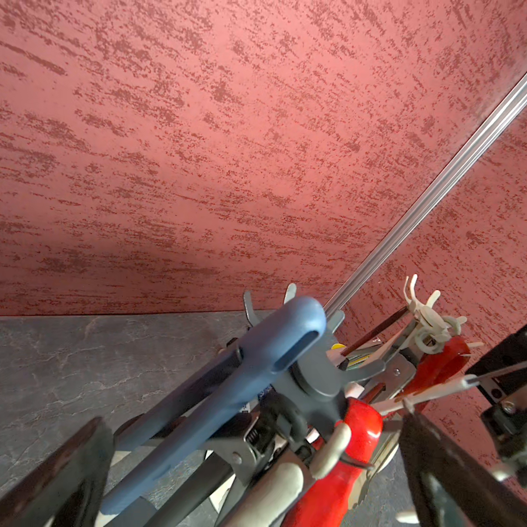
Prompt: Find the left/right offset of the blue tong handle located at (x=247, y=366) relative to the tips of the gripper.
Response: 0.004 metres to the left, roughly.

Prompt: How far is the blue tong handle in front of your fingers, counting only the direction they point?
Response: 0.026 metres more.

